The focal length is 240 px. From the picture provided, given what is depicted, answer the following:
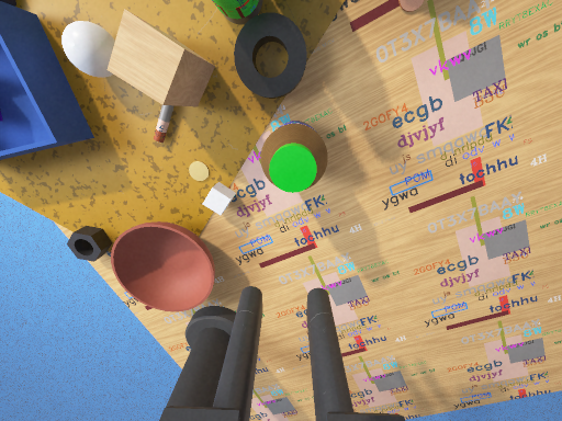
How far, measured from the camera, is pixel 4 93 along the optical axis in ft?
0.848

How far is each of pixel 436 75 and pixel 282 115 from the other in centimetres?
15.0

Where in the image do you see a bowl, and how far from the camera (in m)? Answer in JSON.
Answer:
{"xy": [164, 265], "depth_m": 0.328}

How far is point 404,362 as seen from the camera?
1.222 ft

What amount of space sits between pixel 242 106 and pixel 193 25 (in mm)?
81

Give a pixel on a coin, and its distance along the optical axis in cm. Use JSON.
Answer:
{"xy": [199, 170], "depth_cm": 27.7}

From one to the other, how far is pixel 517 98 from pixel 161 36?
0.316 meters

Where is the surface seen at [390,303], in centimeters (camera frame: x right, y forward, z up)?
(14.9, 33.2, -12.7)

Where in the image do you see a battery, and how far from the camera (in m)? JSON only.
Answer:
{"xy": [163, 123], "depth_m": 0.252}

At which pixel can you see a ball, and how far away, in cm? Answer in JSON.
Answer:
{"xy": [88, 47], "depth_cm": 20.4}

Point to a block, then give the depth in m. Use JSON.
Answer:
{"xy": [218, 198], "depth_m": 0.265}

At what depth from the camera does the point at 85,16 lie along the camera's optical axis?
0.754 feet

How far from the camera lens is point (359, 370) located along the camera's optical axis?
385 mm

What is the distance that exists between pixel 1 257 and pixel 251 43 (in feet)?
5.788

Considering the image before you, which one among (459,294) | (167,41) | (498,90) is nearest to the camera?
(167,41)

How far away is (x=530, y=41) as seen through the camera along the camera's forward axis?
0.215 m

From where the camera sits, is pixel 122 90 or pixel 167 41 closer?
pixel 167 41

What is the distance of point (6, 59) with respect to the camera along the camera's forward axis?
0.246m

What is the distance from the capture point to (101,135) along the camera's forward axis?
0.271 metres

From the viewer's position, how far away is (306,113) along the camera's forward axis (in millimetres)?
250

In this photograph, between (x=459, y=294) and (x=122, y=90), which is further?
(x=459, y=294)

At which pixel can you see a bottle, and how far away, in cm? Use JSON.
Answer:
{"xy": [294, 159], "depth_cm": 15.0}

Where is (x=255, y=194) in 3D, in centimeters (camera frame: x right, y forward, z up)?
(-3.0, 28.7, 1.9)
